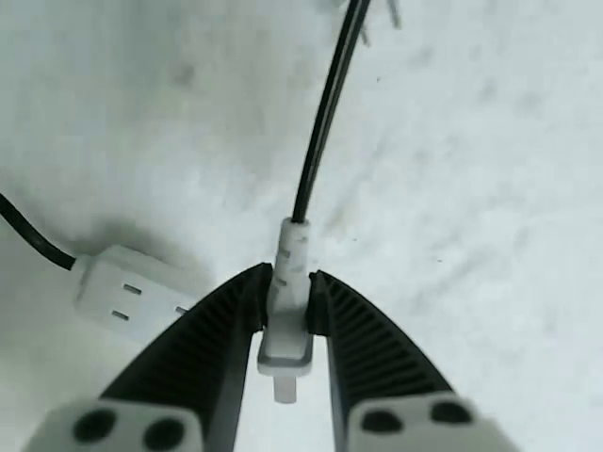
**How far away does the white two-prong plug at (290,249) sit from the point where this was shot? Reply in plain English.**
The range from the camera to the white two-prong plug at (290,249) is 124mm.

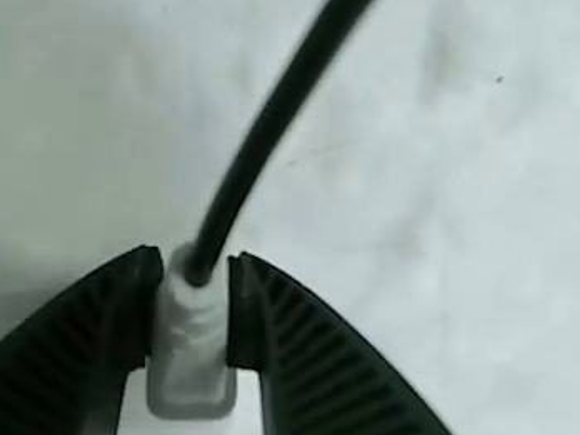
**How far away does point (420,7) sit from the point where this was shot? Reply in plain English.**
The range from the camera to point (420,7) is 141mm.

